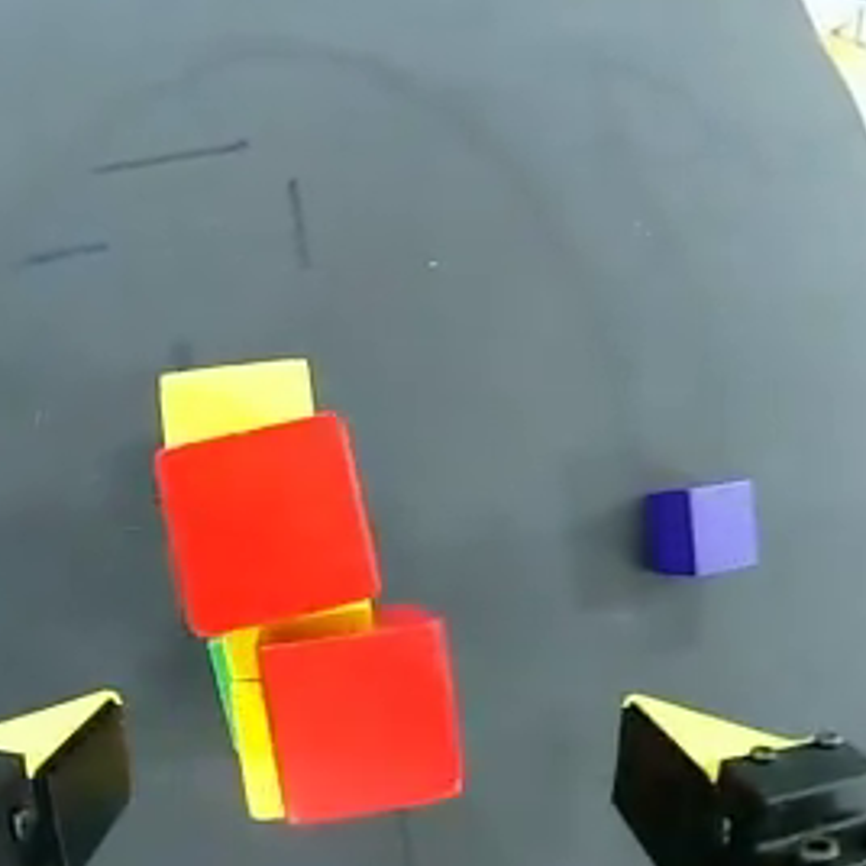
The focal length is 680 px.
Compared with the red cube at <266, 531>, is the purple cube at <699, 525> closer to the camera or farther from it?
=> farther
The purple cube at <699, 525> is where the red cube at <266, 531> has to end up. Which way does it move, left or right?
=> right
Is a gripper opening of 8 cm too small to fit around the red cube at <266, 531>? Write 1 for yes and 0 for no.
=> 0
